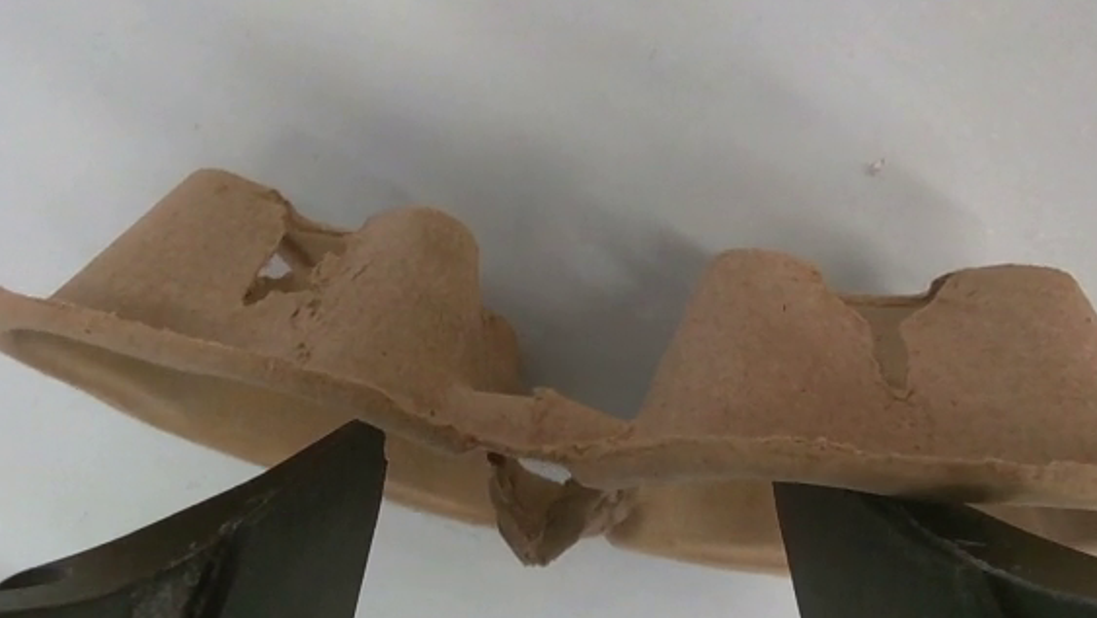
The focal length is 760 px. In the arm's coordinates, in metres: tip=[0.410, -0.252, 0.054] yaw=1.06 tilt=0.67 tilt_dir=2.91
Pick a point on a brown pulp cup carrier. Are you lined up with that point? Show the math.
Brown pulp cup carrier: pixel (986, 390)
Spot straight below the gripper: (610, 382)
Gap right in the image ≈ 0.066 m
Gap up in the image ≈ 0.021 m
Image right, in the arm's axes = (cos(yaw), sin(yaw)) = (cos(1.06), sin(1.06)) = (0.489, 0.872)
Image up, in the arm's axes = (-sin(yaw), cos(yaw)) = (-0.872, 0.489)
Move = gap right * image right + gap up * image up = 0.066 * (0.489, 0.872) + 0.021 * (-0.872, 0.489) = (0.014, 0.068) m
Goal = tip + move = (0.410, -0.252) + (0.014, 0.068) = (0.424, -0.184) m
Length of the move = sqrt(0.014^2 + 0.068^2) = 0.069 m
Lined up (within 0.02 m)? 0.069 >= 0.02, so no
